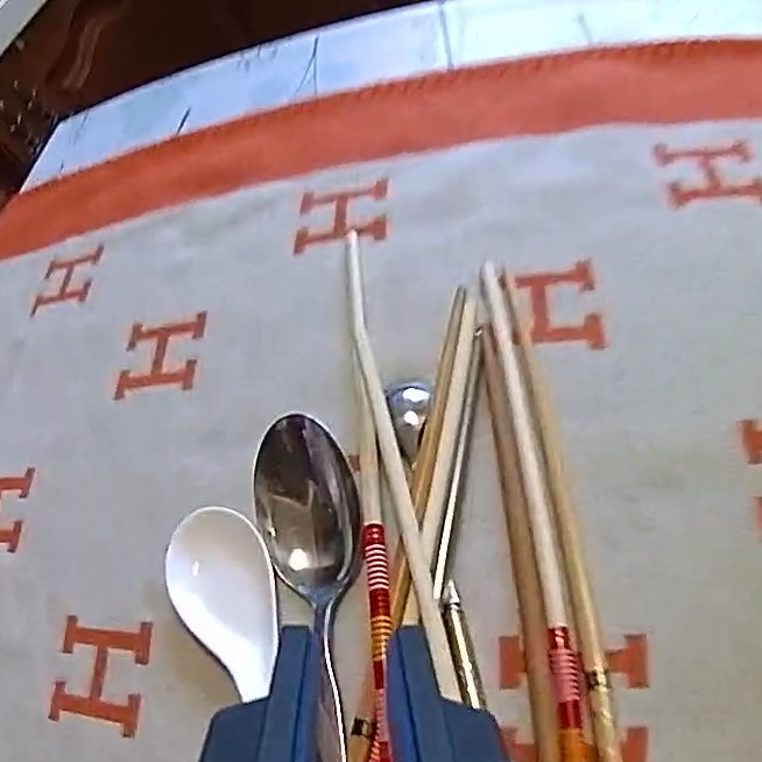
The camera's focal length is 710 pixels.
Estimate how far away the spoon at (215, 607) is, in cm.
25.8
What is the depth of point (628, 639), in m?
0.199
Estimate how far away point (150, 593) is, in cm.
26.7
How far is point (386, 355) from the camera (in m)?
0.281
